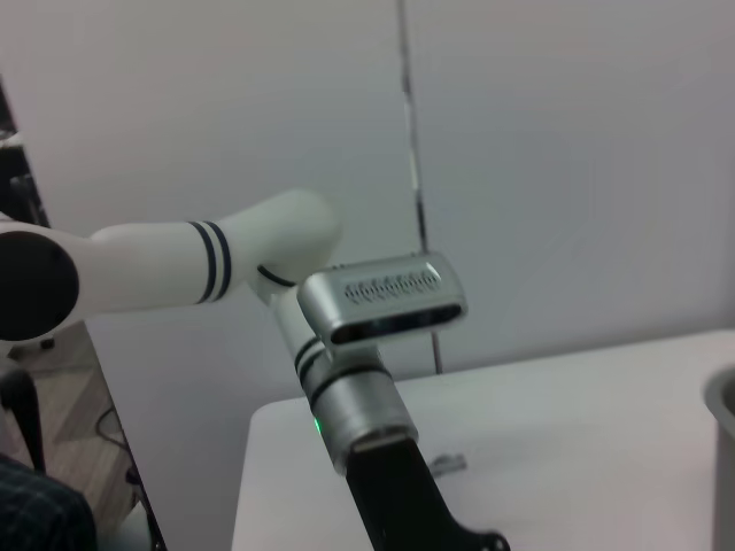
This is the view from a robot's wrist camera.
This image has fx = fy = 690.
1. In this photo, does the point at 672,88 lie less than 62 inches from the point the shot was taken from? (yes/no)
Yes.
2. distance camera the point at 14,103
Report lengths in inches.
26.4 inches.
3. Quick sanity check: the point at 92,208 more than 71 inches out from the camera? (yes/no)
No.
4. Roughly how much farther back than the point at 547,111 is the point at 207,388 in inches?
4.4 inches.
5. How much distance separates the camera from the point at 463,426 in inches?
28.2 inches.
